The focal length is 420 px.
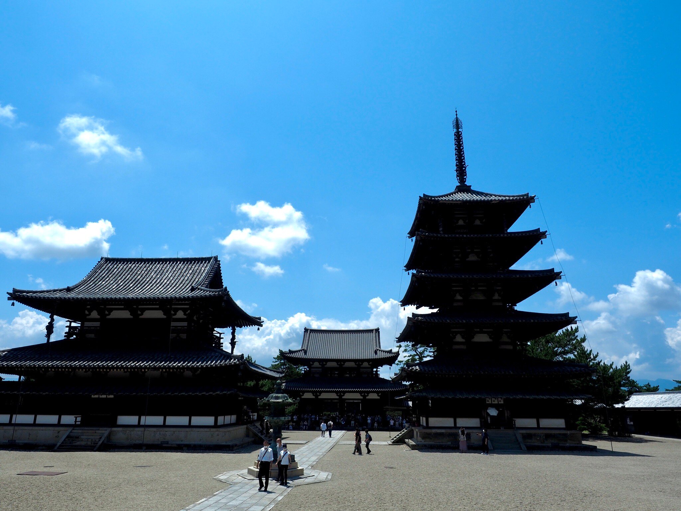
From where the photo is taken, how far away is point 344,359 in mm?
52469

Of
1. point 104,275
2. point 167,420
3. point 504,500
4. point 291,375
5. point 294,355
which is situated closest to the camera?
point 504,500

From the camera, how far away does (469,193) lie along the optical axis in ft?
115

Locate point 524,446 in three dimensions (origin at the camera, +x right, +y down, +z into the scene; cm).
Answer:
(1163, 1207, 2638)

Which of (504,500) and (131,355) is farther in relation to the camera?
(131,355)

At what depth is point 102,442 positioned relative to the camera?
26312 mm

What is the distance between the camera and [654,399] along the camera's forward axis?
140 feet

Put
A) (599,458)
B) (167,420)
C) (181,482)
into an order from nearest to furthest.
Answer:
1. (181,482)
2. (599,458)
3. (167,420)

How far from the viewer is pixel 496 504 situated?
1312 cm

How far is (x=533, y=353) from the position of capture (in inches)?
1740

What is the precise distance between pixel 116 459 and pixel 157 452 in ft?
10.9

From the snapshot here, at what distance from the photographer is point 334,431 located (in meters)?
43.7

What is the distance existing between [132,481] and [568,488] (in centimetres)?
1645

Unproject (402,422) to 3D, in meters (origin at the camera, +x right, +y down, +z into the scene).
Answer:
(7.68, 20.65, 51.59)

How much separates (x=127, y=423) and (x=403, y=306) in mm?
22529

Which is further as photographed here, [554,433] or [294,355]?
[294,355]

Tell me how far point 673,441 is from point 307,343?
38.9 meters

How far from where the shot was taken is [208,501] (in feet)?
43.4

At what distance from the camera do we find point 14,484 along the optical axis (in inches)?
596

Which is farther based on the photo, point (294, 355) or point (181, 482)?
point (294, 355)

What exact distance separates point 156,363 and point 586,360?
38.8m

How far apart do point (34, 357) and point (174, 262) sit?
39.6 feet

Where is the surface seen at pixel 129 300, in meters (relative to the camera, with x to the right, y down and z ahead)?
(-14.77, 3.18, 29.20)
